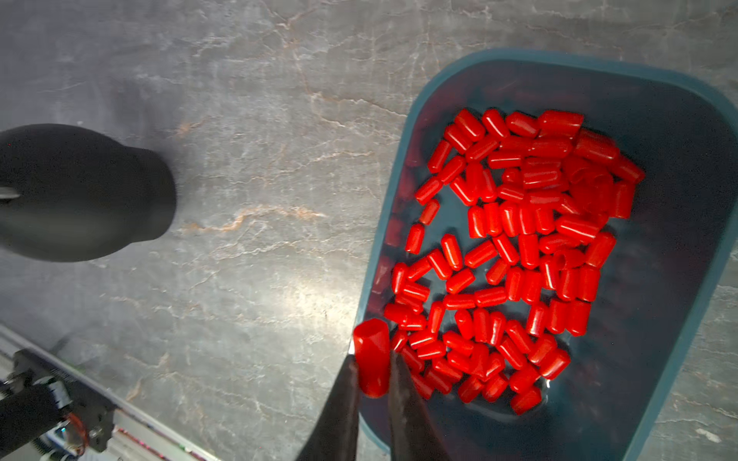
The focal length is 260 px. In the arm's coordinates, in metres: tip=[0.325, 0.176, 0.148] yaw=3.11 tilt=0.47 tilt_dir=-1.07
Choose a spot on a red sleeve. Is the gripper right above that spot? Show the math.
Red sleeve: pixel (371, 343)
Going straight down, the gripper lands at: (372, 371)
Gap right in the image ~ 0.002 m
Gap up in the image ~ 0.014 m
Image right, in the arm's axes = (cos(yaw), sin(yaw)) = (cos(3.11), sin(3.11)) = (-1.000, 0.032)
Image up, in the arm's axes = (-sin(yaw), cos(yaw)) = (-0.032, -1.000)
Move = gap right * image right + gap up * image up = 0.002 * (-1.000, 0.032) + 0.014 * (-0.032, -1.000) = (-0.002, -0.014) m
New position = tip + move = (0.325, 0.176) + (-0.002, -0.014) = (0.323, 0.162) m
Length of the move = sqrt((-0.002)**2 + (-0.014)**2) = 0.014 m
Lined up (within 0.02 m)? 0.014 < 0.02, so yes
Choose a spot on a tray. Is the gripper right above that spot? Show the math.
Tray: pixel (385, 247)
Going straight down, the gripper lands at: (372, 371)
Gap right in the image ~ -0.011 m (measured parallel to the ground, though from here the point appears right of the landing spot)
Gap up in the image ~ 0.032 m
Image right, in the arm's axes = (cos(yaw), sin(yaw)) = (cos(3.11), sin(3.11)) = (-1.000, 0.032)
Image up, in the arm's axes = (-sin(yaw), cos(yaw)) = (-0.032, -1.000)
Move = gap right * image right + gap up * image up = -0.011 * (-1.000, 0.032) + 0.032 * (-0.032, -1.000) = (0.010, -0.032) m
New position = tip + move = (0.325, 0.176) + (0.010, -0.032) = (0.335, 0.144) m
Length of the move = sqrt(0.010**2 + (-0.032)**2) = 0.034 m
Lined up (within 0.02 m)? 0.034 >= 0.02, so no
